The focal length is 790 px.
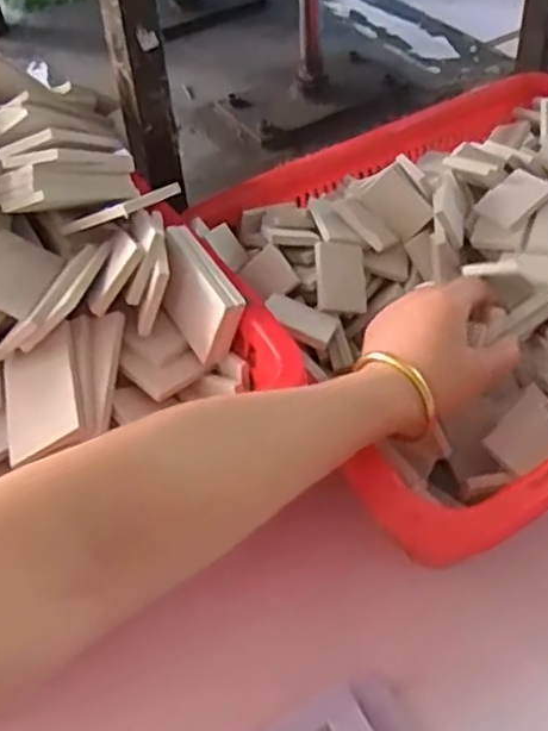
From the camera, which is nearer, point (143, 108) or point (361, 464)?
point (361, 464)

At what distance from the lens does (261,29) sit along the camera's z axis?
3.270 ft

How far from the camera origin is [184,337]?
1.849 ft

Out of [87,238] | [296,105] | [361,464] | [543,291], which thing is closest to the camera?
[361,464]

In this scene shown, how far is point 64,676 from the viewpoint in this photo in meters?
0.552

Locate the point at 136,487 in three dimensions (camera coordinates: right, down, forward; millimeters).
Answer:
(-57, 49, 347)

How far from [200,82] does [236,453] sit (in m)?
0.669

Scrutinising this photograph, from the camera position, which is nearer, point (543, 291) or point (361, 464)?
point (361, 464)

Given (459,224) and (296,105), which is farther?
(296,105)

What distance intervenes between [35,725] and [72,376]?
0.700ft

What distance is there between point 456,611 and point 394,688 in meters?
0.062

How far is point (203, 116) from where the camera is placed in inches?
34.21

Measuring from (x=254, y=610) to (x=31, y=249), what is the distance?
302mm

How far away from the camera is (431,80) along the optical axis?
881 mm

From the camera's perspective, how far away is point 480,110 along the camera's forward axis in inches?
29.20

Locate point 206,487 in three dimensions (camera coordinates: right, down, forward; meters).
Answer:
(-0.030, 0.053, 0.376)

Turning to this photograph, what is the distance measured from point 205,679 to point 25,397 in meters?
0.216

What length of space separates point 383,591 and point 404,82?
56.5 centimetres

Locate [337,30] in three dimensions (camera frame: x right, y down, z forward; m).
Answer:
(0.082, -0.433, 0.967)

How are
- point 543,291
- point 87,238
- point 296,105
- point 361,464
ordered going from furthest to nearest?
point 296,105 > point 87,238 > point 543,291 > point 361,464

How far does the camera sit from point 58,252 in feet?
2.056

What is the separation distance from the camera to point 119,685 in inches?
21.65

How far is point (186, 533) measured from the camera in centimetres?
36.6
